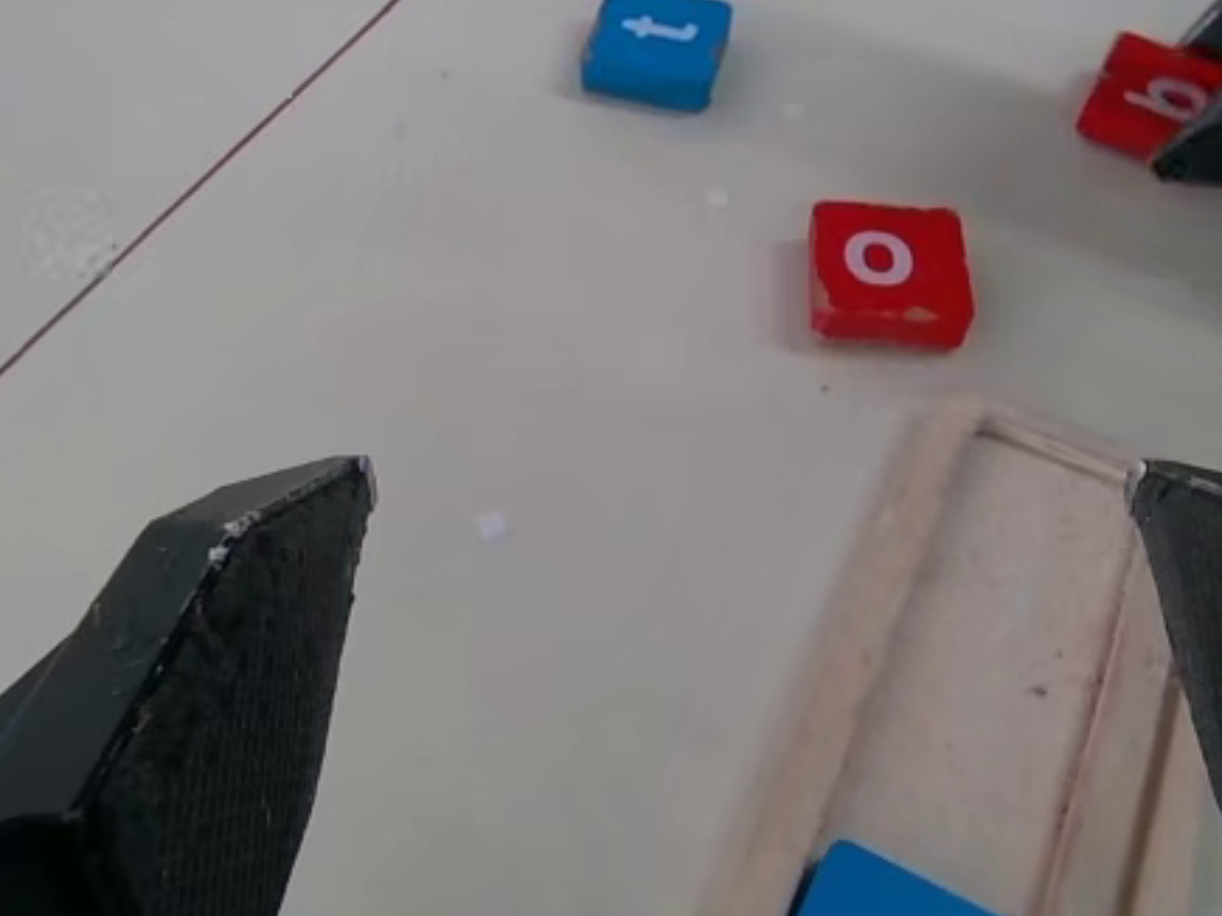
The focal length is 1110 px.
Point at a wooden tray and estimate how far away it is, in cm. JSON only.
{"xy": [984, 729], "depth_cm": 16.8}
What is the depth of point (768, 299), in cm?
21.7
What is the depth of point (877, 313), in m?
0.206
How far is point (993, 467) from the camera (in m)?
0.196
